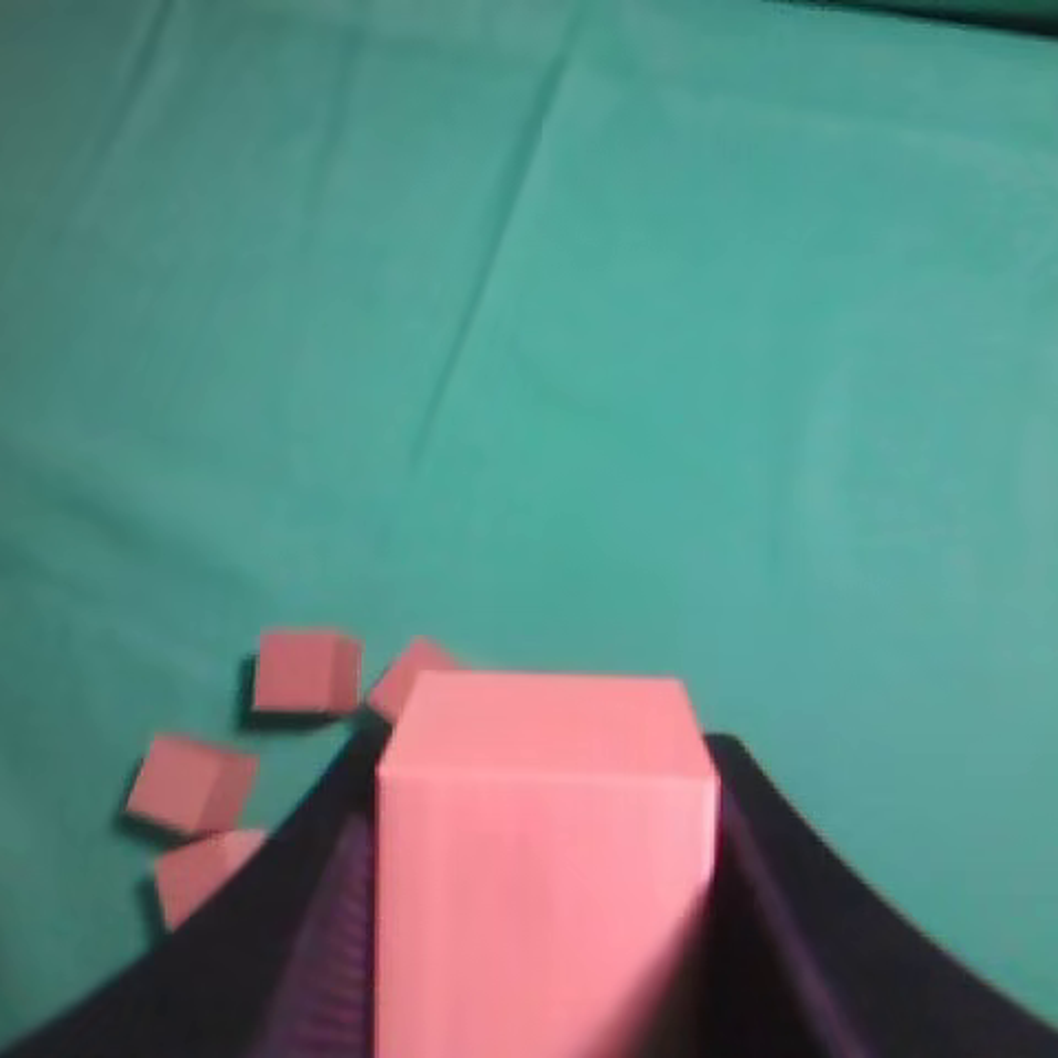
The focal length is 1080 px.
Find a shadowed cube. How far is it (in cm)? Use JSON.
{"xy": [309, 666], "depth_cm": 41.2}
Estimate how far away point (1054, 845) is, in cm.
36.4
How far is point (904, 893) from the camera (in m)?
0.370
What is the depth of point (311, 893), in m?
0.083
